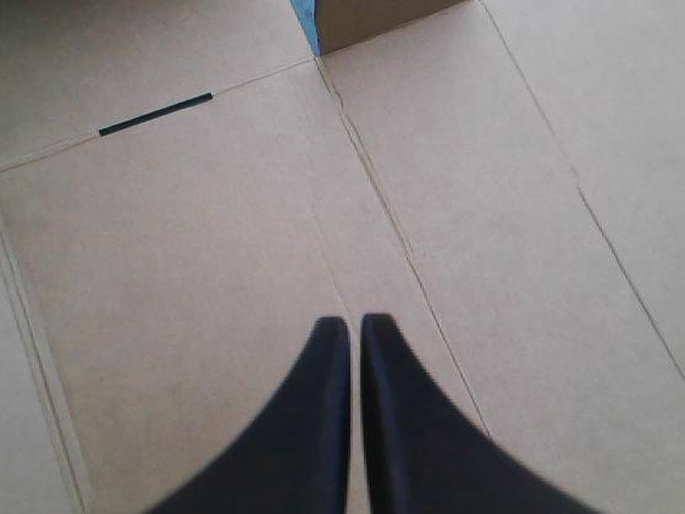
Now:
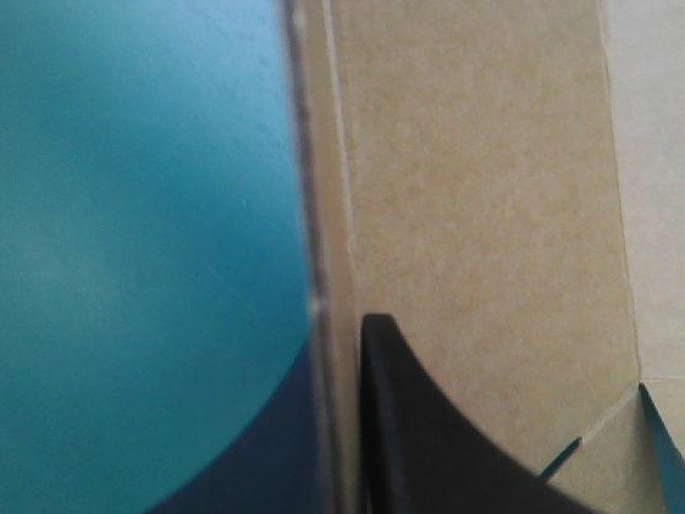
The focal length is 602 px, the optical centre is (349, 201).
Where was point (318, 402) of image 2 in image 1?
on the gripper
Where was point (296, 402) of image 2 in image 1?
on the gripper
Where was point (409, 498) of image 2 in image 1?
on the gripper
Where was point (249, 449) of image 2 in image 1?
on the gripper
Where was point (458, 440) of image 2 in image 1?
on the gripper
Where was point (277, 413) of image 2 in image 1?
on the gripper
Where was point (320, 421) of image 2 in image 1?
on the gripper
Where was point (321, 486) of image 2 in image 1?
on the gripper
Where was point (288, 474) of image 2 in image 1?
on the gripper
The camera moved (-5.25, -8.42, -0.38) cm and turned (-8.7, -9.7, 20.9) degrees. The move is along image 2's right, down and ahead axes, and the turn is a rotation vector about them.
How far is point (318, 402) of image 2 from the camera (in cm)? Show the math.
Match in image 1: it moves with the camera, so can't triangulate
Depth ≈ 8.6 cm
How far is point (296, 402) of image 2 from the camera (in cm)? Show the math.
Match in image 1: it moves with the camera, so can't triangulate
Depth ≈ 8.5 cm
